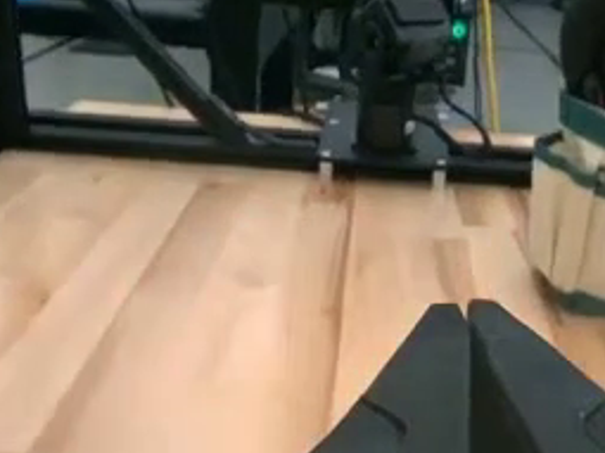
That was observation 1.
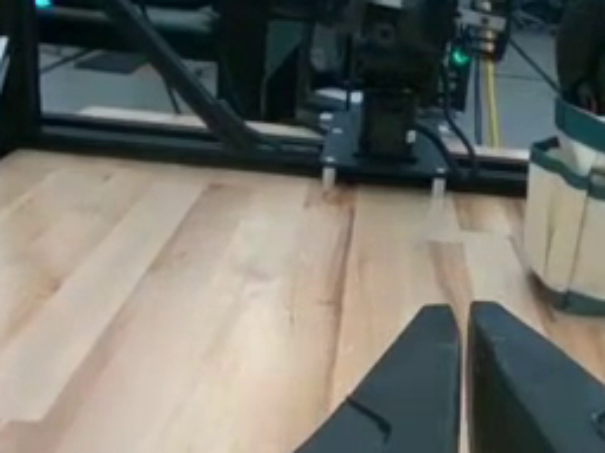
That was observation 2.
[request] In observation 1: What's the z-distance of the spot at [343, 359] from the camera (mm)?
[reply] About 453 millimetres
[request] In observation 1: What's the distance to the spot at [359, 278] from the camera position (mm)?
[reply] About 544 millimetres
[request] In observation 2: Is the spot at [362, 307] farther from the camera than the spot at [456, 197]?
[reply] No
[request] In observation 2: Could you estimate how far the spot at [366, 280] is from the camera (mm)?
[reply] About 554 millimetres
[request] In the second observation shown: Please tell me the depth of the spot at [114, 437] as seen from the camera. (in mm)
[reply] About 383 millimetres
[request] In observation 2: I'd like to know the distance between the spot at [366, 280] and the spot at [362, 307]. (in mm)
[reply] About 39 millimetres
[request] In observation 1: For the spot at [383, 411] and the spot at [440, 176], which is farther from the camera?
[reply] The spot at [440, 176]
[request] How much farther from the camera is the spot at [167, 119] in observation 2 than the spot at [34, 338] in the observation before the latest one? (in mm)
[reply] 377 millimetres
